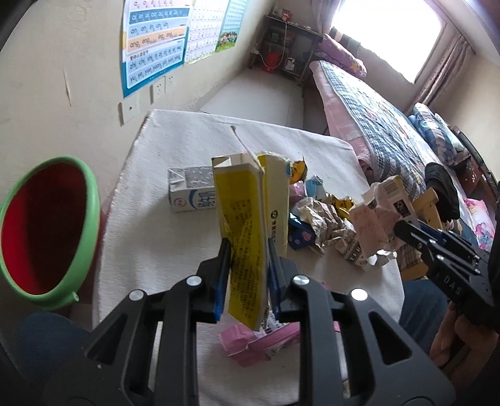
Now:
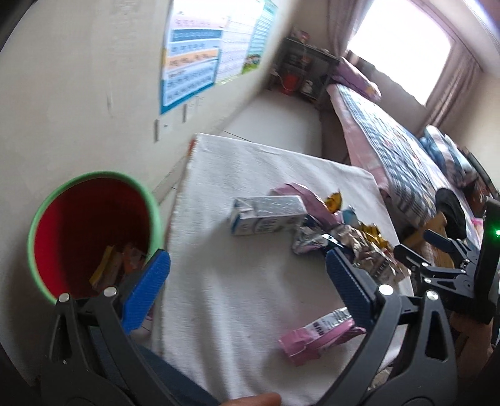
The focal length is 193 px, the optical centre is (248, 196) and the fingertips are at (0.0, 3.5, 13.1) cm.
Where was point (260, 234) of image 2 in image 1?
[204, 210]
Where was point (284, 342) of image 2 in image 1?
[223, 338]
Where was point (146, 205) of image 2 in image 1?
[86, 184]
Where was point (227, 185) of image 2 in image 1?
[173, 158]
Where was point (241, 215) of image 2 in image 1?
[171, 187]
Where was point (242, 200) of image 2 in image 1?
[174, 171]
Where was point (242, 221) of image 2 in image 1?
[174, 195]
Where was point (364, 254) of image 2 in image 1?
[332, 233]
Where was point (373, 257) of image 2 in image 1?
[343, 236]
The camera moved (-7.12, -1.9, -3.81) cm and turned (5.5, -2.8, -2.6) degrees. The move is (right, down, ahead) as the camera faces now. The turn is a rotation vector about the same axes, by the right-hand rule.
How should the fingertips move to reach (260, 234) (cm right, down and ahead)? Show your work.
Same point in image 1: (204, 210)
Lens distortion: small
Corrected for the turn = (204, 210) rotated by (-5.5, 2.8, 2.6) degrees = (212, 227)
Parallax in x = 212 − 260 = -48 px
Pixels from centre = 212 − 248 = -36 px
Depth = (focal length × move right − pixels from centre × move ahead) ÷ parallax = (193 × (-7.12) − (-36) × (-3.81)) ÷ (-48) = (-1374.16 − 137.16) ÷ (-48) = -1511.32 ÷ (-48) = 31.5 cm
Right of the camera = (x − centre x) × depth ÷ focal length = (260 − 248) × 31.5 ÷ 193 = 2.0 cm
Down from the camera = (y − centre y) × depth ÷ focal length = (234 − 196) × 31.5 ÷ 193 = 6.2 cm
Offset = (right, down, depth) − fingertips = (2.0, 6.2, 31.5) − (0.0, 3.5, 13.1) = (2.0, 2.7, 18.4) cm
Would closing now pinch that exact spot? no
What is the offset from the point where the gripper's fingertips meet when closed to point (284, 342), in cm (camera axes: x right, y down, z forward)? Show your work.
Same point in image 1: (223, 338)
Lens distortion: too large to triangulate
Estimated depth ≈ 18.8 cm
Right of the camera ≈ 4.5 cm
Down from the camera ≈ 18.5 cm
Offset = (right, down, depth) − fingertips = (4.5, 18.5, 18.8) − (0.0, 3.5, 13.1) = (4.5, 15.0, 5.7) cm
Would closing now pinch that exact spot? no
